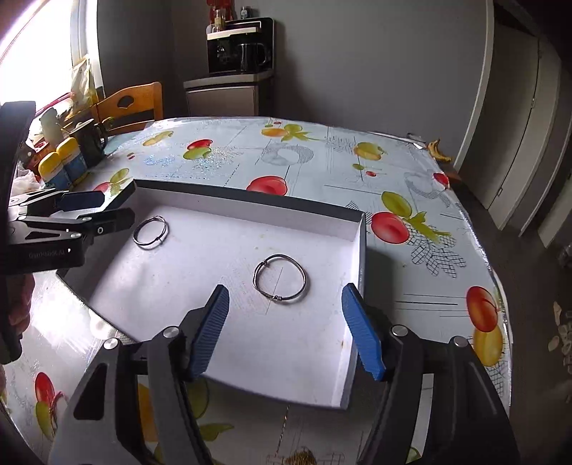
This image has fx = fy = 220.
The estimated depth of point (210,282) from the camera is 0.19 m.
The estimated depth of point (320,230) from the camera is 0.23 m.
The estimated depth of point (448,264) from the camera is 0.20 m.
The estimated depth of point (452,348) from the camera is 0.06 m.
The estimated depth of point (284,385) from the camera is 0.13 m.
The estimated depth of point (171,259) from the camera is 0.20 m.
